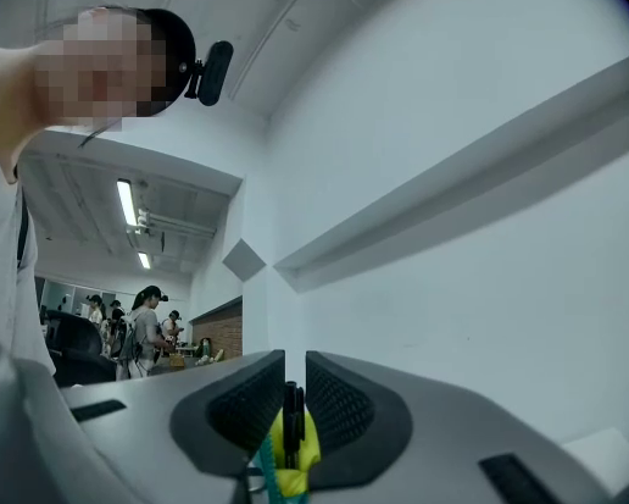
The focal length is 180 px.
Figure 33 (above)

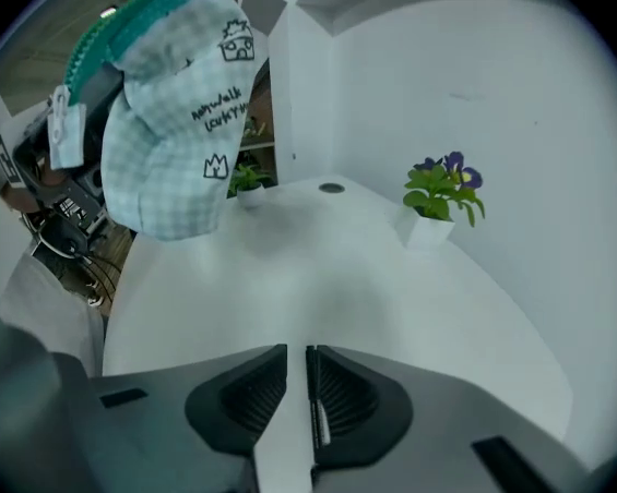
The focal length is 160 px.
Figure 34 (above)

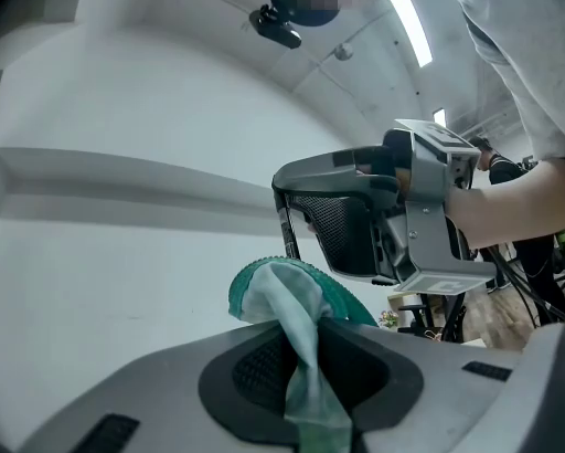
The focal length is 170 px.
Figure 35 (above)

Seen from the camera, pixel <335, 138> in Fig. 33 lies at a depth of 82 cm.
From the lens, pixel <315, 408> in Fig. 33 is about 9 cm away.
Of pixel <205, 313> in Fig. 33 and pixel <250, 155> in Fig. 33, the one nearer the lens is pixel <250, 155> in Fig. 33.
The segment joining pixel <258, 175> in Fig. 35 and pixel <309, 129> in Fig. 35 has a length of 115 cm.
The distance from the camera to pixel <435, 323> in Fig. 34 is 16 cm.
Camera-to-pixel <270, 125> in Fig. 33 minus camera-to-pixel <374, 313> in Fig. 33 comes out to 106 cm.
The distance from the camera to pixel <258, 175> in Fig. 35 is 77 cm.
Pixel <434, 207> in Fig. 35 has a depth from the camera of 8 cm.
